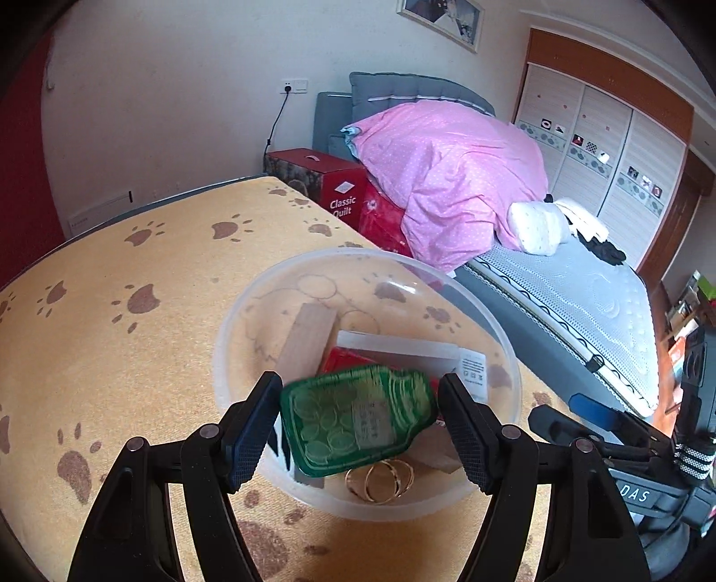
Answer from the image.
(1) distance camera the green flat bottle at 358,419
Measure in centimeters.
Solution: 9.8 centimeters.
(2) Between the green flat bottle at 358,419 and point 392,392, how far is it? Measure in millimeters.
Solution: About 18 millimeters, straight-line.
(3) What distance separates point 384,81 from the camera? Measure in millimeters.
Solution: I'd say 1219 millimeters.
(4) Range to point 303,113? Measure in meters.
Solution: Point 303,113 sits about 1.312 meters away.
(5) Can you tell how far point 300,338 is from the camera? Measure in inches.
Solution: Around 7.8 inches.
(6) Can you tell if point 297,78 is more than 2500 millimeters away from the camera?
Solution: No.
